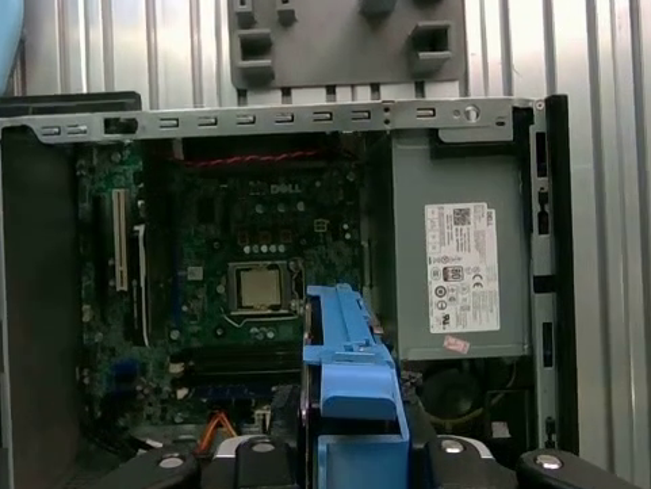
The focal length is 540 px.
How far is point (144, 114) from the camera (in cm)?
30.7
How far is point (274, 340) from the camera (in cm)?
46.1
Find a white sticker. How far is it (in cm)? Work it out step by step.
Location: (459, 229)
Endpoints: (460, 205), (465, 332)
Apparent size = √((465 − 460)² + (332 − 205)²) = 127 px
Real size ≈ 7.7 cm
Depth = focal length × real size / apparent size = 540 × 7.7 / 127 = 32.7 cm
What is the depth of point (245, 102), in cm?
47.5
